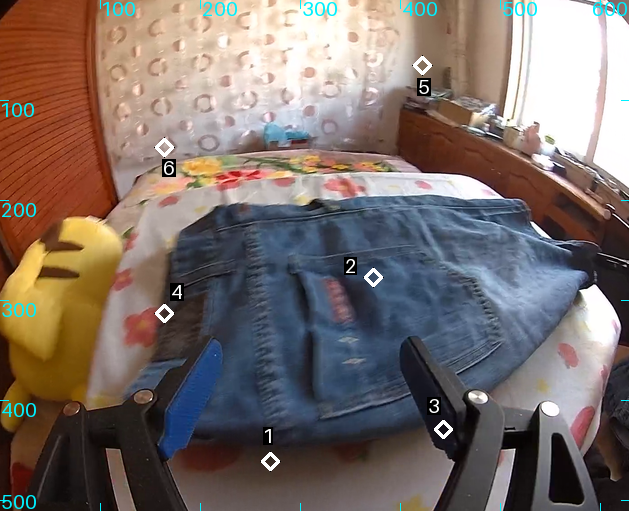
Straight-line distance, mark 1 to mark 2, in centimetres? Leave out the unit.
16.7
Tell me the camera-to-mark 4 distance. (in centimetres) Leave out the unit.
20.3
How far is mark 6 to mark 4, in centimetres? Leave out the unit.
203.3
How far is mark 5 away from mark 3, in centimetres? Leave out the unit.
262.3
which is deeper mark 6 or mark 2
mark 6
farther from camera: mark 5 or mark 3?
mark 5
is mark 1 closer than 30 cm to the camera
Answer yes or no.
yes
